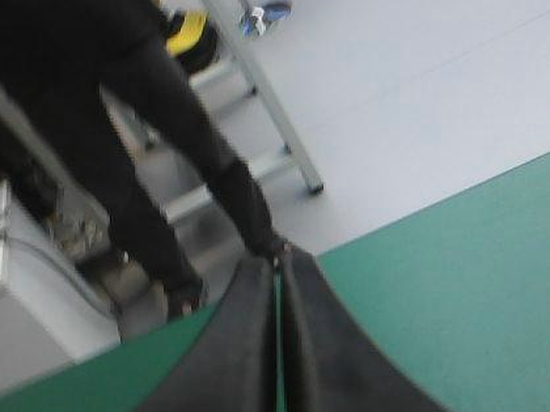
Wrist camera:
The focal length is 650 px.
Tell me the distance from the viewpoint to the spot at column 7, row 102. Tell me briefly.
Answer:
The spot at column 7, row 102 lies at roughly 1.52 metres from the camera.
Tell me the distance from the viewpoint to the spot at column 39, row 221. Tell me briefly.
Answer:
The spot at column 39, row 221 lies at roughly 1.87 metres from the camera.
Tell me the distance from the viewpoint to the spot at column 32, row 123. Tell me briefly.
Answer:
The spot at column 32, row 123 lies at roughly 1.37 metres from the camera.
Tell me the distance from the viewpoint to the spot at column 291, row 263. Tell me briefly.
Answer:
The spot at column 291, row 263 lies at roughly 0.11 metres from the camera.
